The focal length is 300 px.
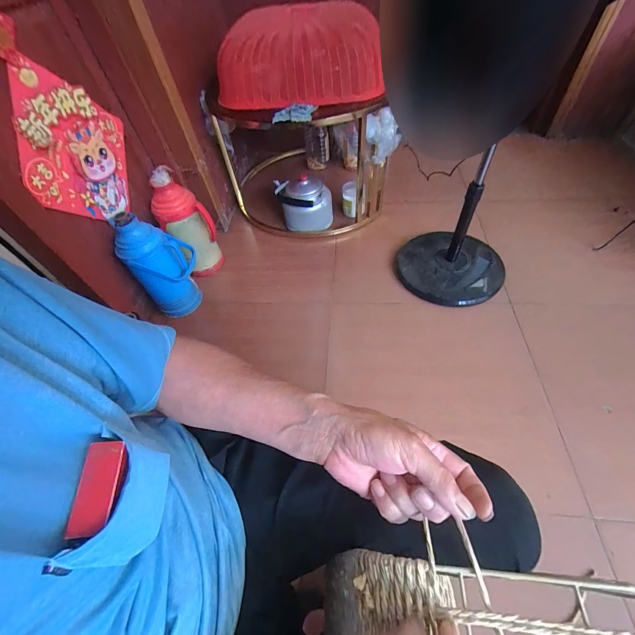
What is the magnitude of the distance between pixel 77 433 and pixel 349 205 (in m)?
1.258

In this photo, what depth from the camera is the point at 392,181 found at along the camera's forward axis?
1.389 m

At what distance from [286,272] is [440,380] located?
679mm

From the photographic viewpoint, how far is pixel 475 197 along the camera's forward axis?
88.2cm

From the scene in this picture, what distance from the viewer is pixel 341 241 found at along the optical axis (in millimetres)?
1262

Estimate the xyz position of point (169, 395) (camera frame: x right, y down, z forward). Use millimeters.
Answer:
(-160, 85, 325)

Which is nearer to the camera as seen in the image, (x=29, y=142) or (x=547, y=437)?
(x=29, y=142)

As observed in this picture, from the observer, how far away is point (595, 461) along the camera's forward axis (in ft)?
2.335

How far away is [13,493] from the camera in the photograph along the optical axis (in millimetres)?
171

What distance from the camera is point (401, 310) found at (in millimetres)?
1035

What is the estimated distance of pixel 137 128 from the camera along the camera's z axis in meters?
0.906

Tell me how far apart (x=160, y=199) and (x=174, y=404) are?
2.675 ft

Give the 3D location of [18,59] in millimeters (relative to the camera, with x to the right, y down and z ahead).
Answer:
(-596, -515, 599)

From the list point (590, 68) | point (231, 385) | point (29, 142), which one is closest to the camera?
point (231, 385)

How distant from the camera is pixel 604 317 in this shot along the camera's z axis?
920 mm

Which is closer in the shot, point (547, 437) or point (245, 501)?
point (245, 501)

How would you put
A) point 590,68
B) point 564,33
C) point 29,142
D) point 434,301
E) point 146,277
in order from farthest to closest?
1. point 590,68
2. point 564,33
3. point 434,301
4. point 146,277
5. point 29,142

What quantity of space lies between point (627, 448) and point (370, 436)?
34.26 inches

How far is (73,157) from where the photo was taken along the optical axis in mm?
733

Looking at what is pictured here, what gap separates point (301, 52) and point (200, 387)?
130.8 centimetres

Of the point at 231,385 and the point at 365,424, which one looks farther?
the point at 231,385

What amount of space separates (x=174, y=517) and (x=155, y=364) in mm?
147

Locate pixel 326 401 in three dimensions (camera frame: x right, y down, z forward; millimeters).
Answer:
(8, 82, 293)
